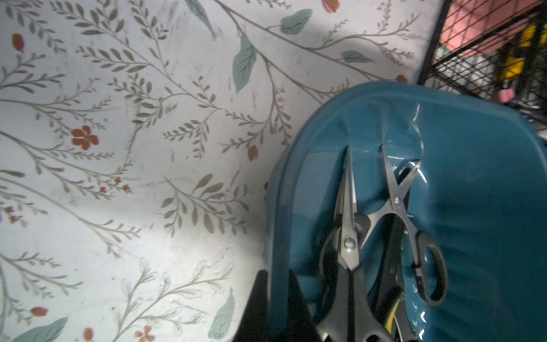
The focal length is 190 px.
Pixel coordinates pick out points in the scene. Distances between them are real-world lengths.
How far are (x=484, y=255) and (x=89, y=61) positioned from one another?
28.7 cm

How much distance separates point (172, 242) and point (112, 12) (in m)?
0.147

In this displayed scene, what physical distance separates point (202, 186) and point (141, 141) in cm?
4.8

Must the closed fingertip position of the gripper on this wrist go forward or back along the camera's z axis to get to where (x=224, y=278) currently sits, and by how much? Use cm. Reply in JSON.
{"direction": "forward", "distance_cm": 4.1}

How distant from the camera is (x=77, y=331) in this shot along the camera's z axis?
120 mm

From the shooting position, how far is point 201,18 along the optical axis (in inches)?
5.32

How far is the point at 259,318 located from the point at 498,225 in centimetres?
16.5

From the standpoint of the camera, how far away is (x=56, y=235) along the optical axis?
0.388 feet

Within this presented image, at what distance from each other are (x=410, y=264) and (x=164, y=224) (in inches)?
7.11

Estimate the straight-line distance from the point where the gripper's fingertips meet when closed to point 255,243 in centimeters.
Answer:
4.7

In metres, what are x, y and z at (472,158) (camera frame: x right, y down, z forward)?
(0.131, -0.007, 0.126)

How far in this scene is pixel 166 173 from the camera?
130 millimetres

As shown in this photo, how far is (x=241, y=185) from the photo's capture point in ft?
0.456

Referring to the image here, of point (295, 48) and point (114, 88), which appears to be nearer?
point (114, 88)

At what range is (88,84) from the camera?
12.2cm

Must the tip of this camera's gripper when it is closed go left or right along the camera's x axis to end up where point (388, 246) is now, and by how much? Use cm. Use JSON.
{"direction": "right", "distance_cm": 8.1}

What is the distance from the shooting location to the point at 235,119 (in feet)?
0.455

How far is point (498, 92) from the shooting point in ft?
0.587

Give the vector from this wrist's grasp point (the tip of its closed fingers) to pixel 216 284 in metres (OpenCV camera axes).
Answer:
(-0.040, 0.025, 0.040)

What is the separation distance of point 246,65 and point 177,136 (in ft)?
0.227

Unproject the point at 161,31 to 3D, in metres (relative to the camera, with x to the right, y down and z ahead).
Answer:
(-0.076, -0.089, 0.130)

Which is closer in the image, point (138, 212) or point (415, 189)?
point (138, 212)

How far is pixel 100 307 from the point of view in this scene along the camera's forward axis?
12.2cm

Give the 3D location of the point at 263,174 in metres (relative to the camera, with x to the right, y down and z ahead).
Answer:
(-0.007, 0.003, 0.142)

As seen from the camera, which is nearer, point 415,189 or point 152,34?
point 152,34
